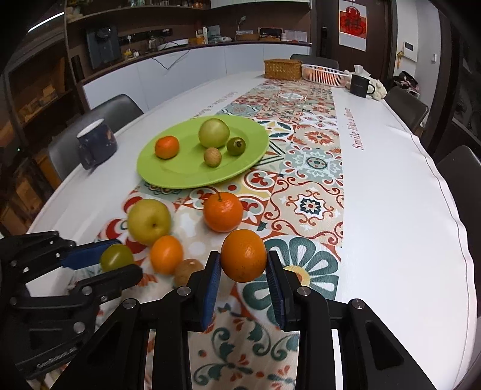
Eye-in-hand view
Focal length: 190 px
- Give your best guess for how wide the small orange at 243,252 is. (Unit: cm) Number only.
= 2.9
- Estimate how far from the lens the green plate at 184,171 is. (Unit: cm) Number only.
= 25.8
- How far is the dark blue mug at 97,144 from the small orange at 243,252? (Unit: cm) Number only.
= 39.6
- Find which of the small orange at 243,252 and the dark blue mug at 97,144 lies farther from the camera.
= dark blue mug
